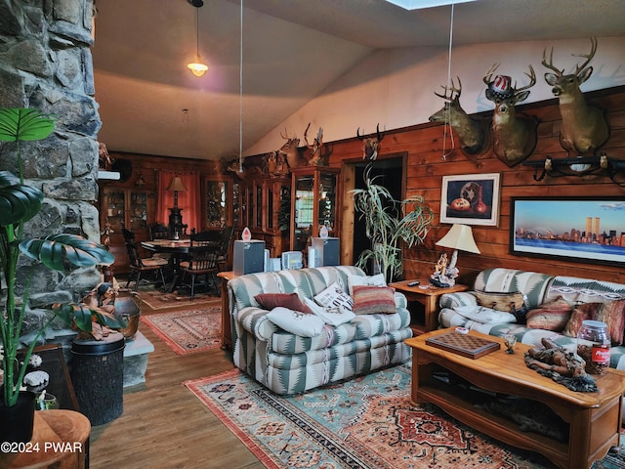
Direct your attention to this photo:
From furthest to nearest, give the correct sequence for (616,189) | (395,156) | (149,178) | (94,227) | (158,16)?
(149,178) > (395,156) > (158,16) > (616,189) > (94,227)

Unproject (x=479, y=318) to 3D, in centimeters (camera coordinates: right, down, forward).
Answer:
(144, 72, 346)

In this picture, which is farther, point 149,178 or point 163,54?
point 149,178

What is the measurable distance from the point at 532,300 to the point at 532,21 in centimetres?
231

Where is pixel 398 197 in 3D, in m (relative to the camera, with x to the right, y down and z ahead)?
(1.36, -0.58, 6.27)

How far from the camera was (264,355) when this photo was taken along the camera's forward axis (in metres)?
2.97

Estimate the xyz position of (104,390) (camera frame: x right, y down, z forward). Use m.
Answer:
(-1.32, 0.98, 2.52)

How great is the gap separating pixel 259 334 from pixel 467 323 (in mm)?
1819

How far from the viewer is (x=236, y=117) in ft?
22.2

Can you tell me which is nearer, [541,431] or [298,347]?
[541,431]

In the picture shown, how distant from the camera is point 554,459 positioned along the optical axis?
2082mm

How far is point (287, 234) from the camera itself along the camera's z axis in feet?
23.1

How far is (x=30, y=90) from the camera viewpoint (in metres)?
2.32

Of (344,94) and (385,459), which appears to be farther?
(344,94)

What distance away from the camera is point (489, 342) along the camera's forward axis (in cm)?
274

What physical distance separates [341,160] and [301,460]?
4.40 metres

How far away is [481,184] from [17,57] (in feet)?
13.0

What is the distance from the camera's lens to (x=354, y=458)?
2.20m

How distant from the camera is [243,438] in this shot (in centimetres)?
238

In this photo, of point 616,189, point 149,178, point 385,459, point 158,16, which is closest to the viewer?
point 385,459

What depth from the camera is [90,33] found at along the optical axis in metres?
2.57

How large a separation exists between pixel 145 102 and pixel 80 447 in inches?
218

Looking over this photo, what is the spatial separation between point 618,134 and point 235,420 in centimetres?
362
